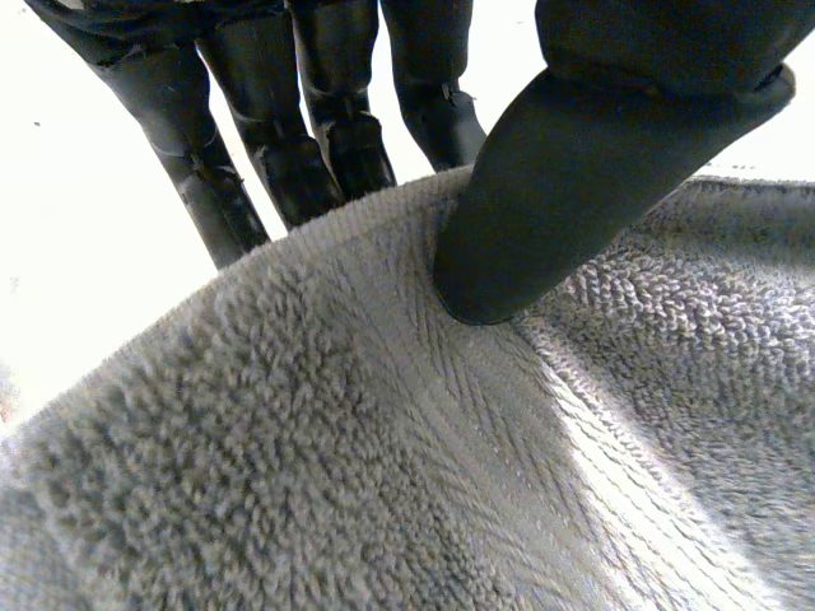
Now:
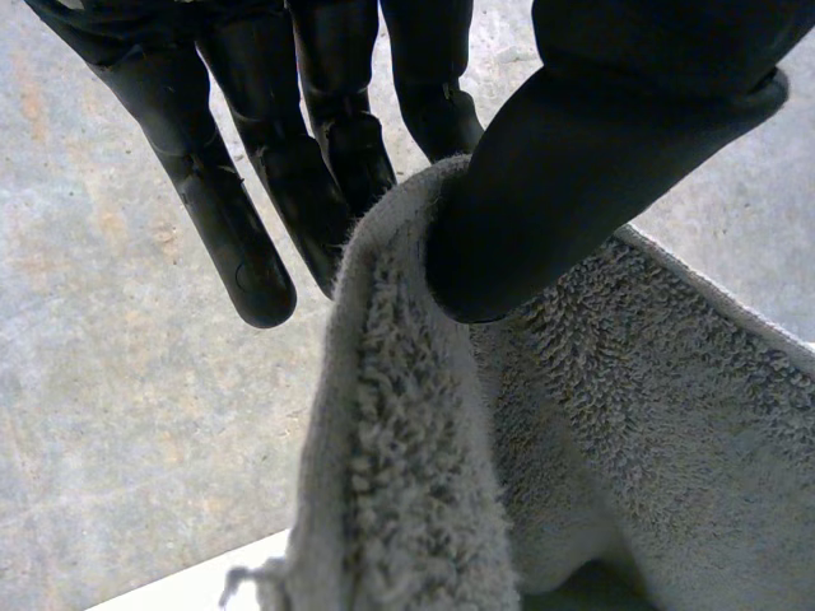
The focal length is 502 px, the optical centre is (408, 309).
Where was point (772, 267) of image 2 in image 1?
out of view
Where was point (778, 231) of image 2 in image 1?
out of view
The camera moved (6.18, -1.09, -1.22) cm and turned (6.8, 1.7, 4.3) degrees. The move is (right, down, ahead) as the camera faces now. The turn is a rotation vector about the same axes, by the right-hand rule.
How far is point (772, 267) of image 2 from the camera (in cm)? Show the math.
In image 1: out of view, so can't triangulate
Estimated depth ≈ 91.9 cm
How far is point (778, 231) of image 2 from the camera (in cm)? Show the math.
In image 1: out of view, so can't triangulate
Estimated depth ≈ 92.5 cm
